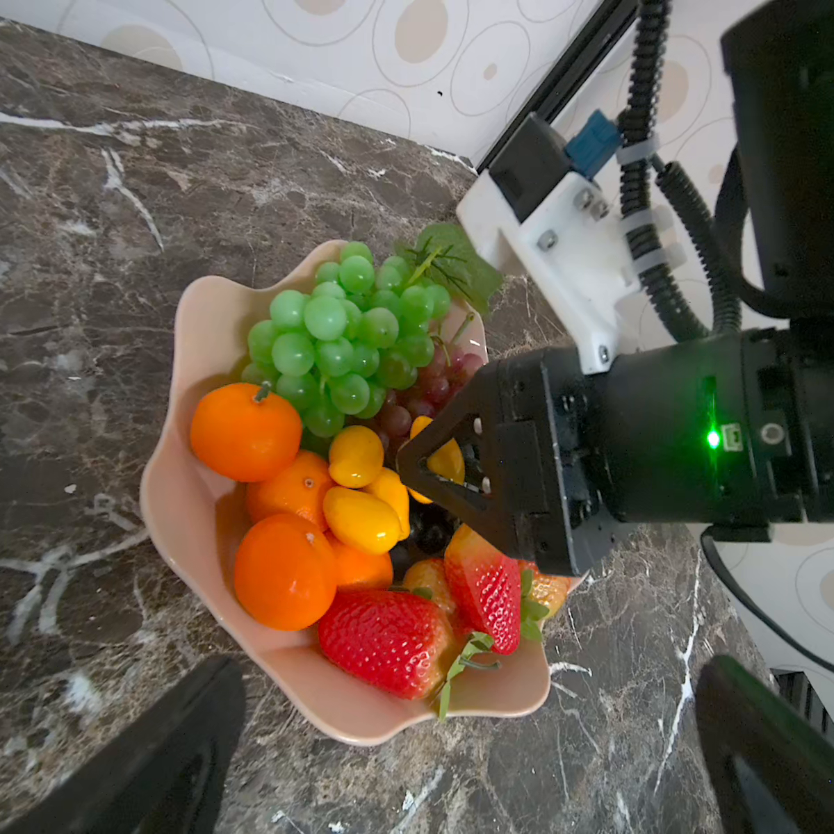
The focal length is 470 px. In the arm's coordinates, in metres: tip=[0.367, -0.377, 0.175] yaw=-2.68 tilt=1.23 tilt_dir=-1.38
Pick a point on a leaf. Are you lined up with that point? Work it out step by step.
Leaf: at (454, 263)
Where the gripper would land, going straight down: (225, 755)
Offset right in the picture ≈ 0.036 m
Offset up in the picture ≈ 0.231 m
Picture right, in the arm's axes = (cos(yaw), sin(yaw)) = (cos(-2.68), sin(-2.68)) = (-0.895, -0.445)
Picture up, in the arm's axes = (-sin(yaw), cos(yaw)) = (0.445, -0.895)
Move = offset right × picture right + offset up × picture up = 0.036 × (-0.895, -0.445) + 0.231 × (0.445, -0.895) = (0.071, -0.223) m
Target = tip + move = (0.367, -0.377) + (0.071, -0.223) = (0.438, -0.600) m
Length of the move = √(0.071² + (-0.223)²) = 0.234 m
Lined up (within 0.02 m)? 0.234 ≥ 0.02, so no
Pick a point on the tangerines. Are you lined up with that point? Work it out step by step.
Tangerines: at (246, 431)
Where the gripper would land, going straight down: (225, 755)
Offset right in the picture ≈ -0.042 m (as if seen from straight overhead; perspective puts the point's pixel right of the landing spot)
Offset up in the picture ≈ 0.096 m
Picture right, in the arm's axes = (cos(yaw), sin(yaw)) = (cos(-2.68), sin(-2.68)) = (-0.895, -0.445)
Picture up, in the arm's axes = (-sin(yaw), cos(yaw)) = (0.445, -0.895)
Move = offset right × picture right + offset up × picture up = -0.042 × (-0.895, -0.445) + 0.096 × (0.445, -0.895) = (0.080, -0.067) m
Target = tip + move = (0.367, -0.377) + (0.080, -0.067) = (0.447, -0.444) m
Length of the move = √(0.080² + (-0.067)²) = 0.104 m
Lined up (within 0.02 m)? 0.104 ≥ 0.02, so no
